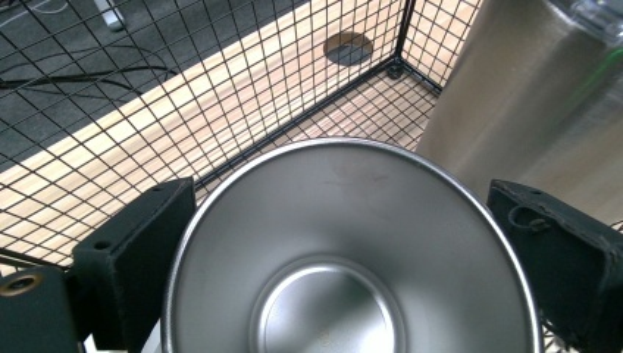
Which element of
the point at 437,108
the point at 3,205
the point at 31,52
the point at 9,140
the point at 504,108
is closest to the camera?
the point at 504,108

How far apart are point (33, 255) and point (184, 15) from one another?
1374 millimetres

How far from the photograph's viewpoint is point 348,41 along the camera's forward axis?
0.32 m

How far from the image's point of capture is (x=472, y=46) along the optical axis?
0.344 feet

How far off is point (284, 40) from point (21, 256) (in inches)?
10.80

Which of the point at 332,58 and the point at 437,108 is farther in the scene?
the point at 332,58

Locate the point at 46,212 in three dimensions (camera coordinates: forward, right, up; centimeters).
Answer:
(24.6, -20.7, -2.8)

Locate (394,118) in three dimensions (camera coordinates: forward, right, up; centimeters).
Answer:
(27.2, 7.1, 5.0)

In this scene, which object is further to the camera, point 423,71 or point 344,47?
point 344,47

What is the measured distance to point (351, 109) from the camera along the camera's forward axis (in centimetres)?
27.9

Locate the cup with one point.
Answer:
(346, 243)

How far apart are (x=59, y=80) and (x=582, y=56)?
1.54 m

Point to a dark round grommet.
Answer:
(347, 49)

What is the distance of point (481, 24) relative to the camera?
0.10m

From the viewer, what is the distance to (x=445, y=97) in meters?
0.13

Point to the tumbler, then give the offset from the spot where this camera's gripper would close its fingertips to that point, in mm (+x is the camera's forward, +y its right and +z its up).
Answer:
(529, 103), offset (-25, 51, 28)

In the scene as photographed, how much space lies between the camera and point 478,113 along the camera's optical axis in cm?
10.9

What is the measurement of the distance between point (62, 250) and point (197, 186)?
0.346 feet

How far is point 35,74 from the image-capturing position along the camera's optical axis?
120.0 centimetres

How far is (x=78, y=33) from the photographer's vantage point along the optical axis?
1.30 metres
